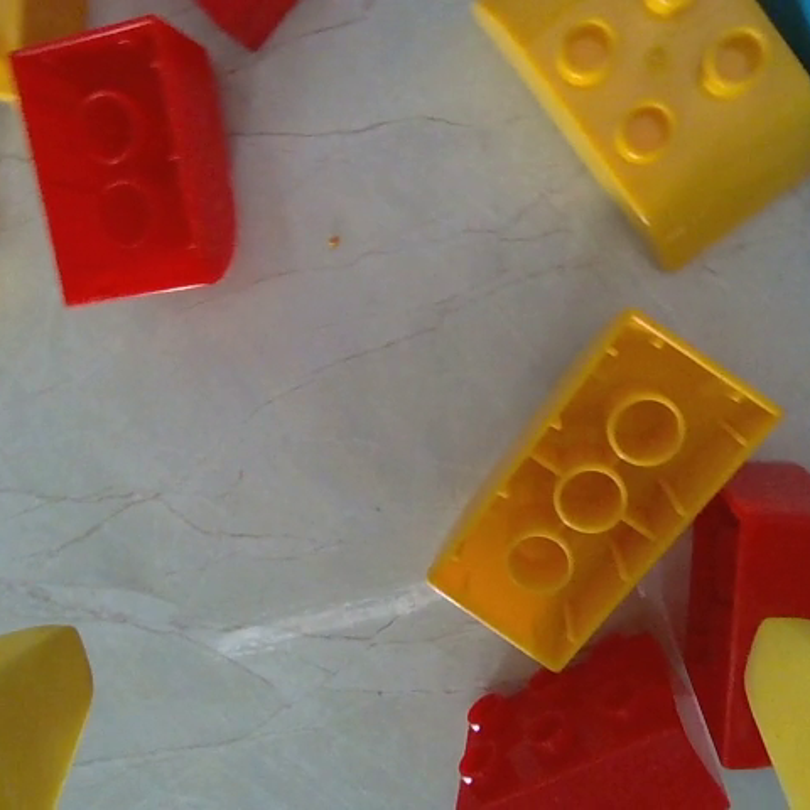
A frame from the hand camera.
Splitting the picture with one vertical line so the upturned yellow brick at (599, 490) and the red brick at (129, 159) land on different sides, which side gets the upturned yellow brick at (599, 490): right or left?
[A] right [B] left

A

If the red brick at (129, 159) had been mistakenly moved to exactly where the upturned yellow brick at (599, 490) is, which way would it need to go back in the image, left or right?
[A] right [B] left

B

